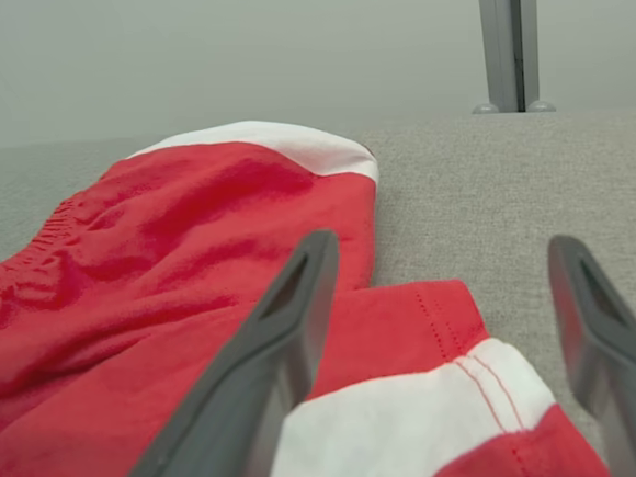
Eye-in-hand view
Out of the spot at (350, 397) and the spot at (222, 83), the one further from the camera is the spot at (222, 83).
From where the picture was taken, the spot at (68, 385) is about 19.1 centimetres away.
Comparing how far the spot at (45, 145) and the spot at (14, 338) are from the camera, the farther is the spot at (45, 145).
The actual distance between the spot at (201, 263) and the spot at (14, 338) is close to 6.1 centimetres.
